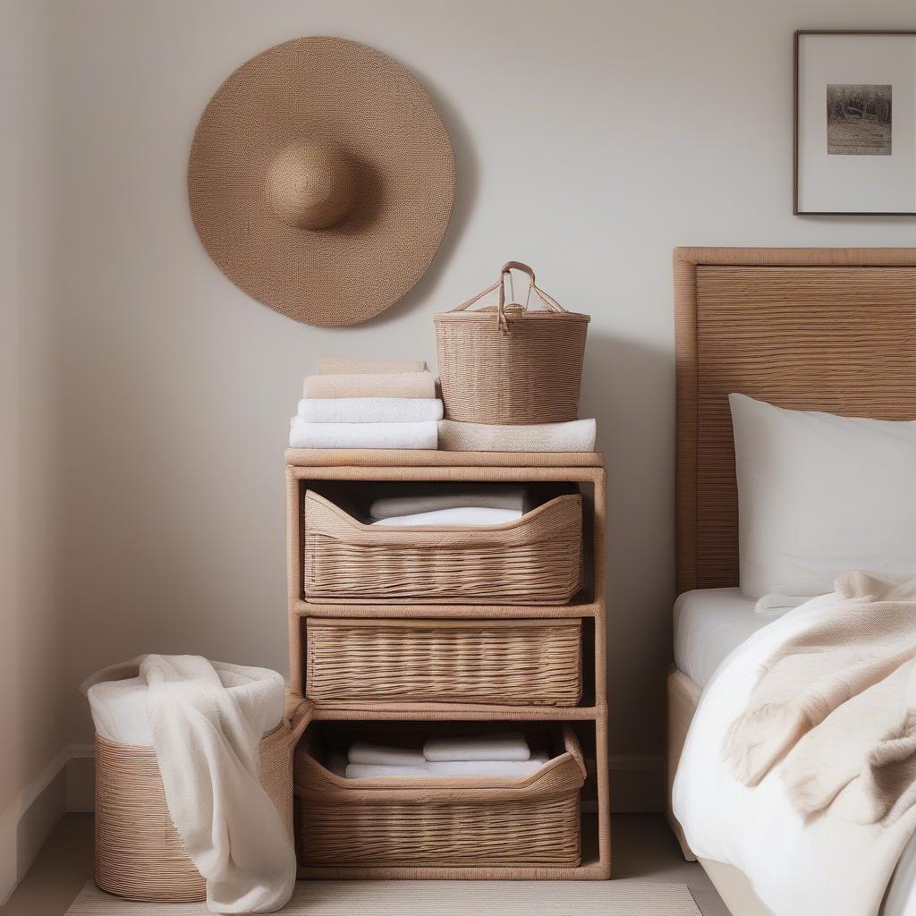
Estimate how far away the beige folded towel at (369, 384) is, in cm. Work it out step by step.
Endpoints: (302, 386), (435, 384)
Real size ≈ 26.1 cm
Size in the image = √((435 − 302)² + (386 − 384)²) = 133 px
Focal length ≈ 1030 px
Distance = focal length × real size ÷ size in the image = 1030 × 26.1 ÷ 133 = 202.1 cm
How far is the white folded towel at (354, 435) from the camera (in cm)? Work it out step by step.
Endpoints: (289, 432), (438, 434)
Real size ≈ 28.7 cm
Size in the image = √((438 − 289)² + (434 − 432)²) = 149 px
Distance = focal length × real size ÷ size in the image = 1030 × 28.7 ÷ 149 = 198.4 cm
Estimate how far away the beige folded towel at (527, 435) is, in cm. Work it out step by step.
Endpoints: (438, 437), (596, 435)
Real size ≈ 31.1 cm
Size in the image = √((596 − 438)² + (437 − 435)²) = 158 px
Distance = focal length × real size ÷ size in the image = 1030 × 31.1 ÷ 158 = 202.7 cm
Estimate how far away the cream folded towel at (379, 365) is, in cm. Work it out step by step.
Endpoints: (317, 366), (428, 366)
Real size ≈ 23.1 cm
Size in the image = 428 − 317 = 111 px
Distance = focal length × real size ÷ size in the image = 1030 × 23.1 ÷ 111 = 214.4 cm
